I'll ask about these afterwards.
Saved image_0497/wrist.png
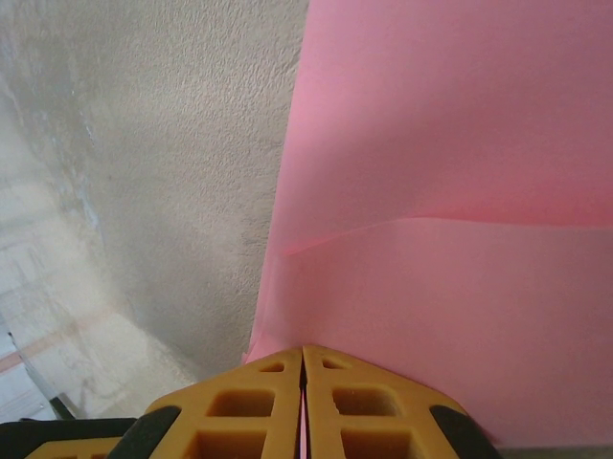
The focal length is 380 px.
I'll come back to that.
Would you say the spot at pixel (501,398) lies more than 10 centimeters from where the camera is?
no
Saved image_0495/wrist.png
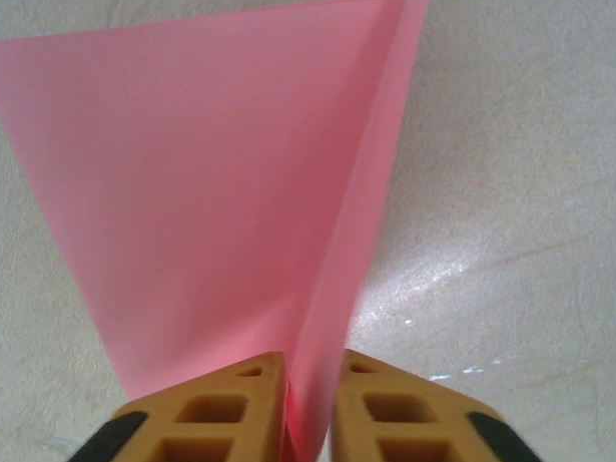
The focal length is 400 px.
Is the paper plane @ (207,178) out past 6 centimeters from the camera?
yes
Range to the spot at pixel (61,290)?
approximately 11.7 centimeters
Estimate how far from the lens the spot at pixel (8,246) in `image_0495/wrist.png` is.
approximately 11.3 centimeters
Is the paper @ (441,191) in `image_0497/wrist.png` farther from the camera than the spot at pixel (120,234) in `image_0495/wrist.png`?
no
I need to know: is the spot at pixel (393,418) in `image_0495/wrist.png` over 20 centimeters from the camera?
no
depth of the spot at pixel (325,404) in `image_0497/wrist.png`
approximately 6.4 centimeters
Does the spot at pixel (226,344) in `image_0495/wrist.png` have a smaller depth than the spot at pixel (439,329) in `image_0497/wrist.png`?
no
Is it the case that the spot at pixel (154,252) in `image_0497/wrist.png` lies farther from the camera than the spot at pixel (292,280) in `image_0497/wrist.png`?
yes
